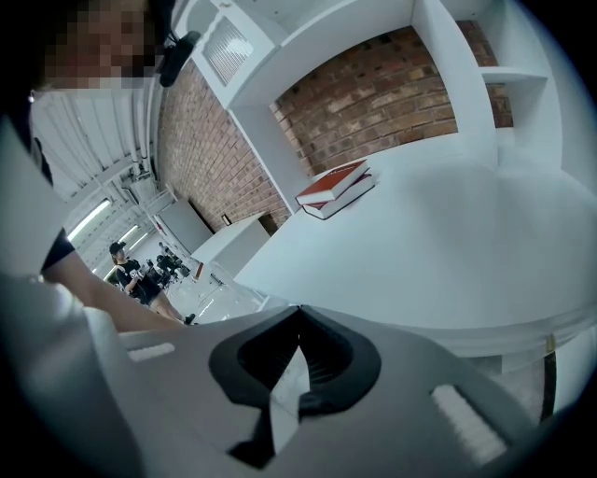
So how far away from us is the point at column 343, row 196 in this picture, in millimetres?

396mm.

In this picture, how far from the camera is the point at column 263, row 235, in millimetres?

1121mm.

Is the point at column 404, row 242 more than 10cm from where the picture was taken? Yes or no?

Yes.

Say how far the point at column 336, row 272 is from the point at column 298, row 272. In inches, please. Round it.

3in.

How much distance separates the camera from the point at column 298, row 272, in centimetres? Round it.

29cm.

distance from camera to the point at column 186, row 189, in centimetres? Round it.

172cm.

